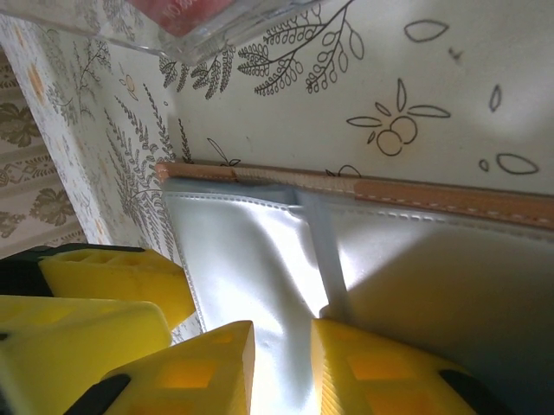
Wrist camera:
Tell me the distance from the viewpoint to the spot at (215,75). Roughly is fine. Don't use digits. ten centimetres
Pick the nearer of the spot at (304,240) and the spot at (62,213). the spot at (304,240)
Estimate depth: the spot at (375,343). Roughly is fine. Don't use digits. seven centimetres
What is the depth value of the spot at (217,213)? Roughly is fine. Don't use digits. eleven centimetres
distance from camera to the spot at (75,150)? Roughly is fine. Don't use digits. thirty-one centimetres
Please estimate how far the spot at (304,240) lies from the spot at (375,343). Roughly is fine. Don't use digits. three centimetres
how far is the spot at (62,213) from the spot at (217,213) in real life
Roughly is fine. Don't use digits. sixty centimetres
